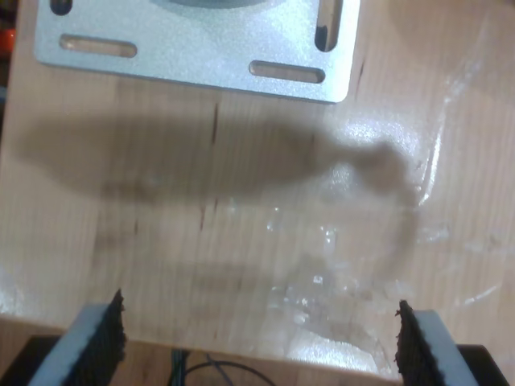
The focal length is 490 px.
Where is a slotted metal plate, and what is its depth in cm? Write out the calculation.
Position in the image: (201, 56)
Edges: (35, 52), (352, 52)
Span in the image = 352 - 35 = 317 px
Actual span ≈ 12.9 cm
Depth = focal length * actual span / span in the image = 490 * 12.9 / 317 = 19.9 cm
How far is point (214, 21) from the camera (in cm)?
19.9
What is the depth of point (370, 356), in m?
0.222
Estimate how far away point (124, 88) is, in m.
0.205
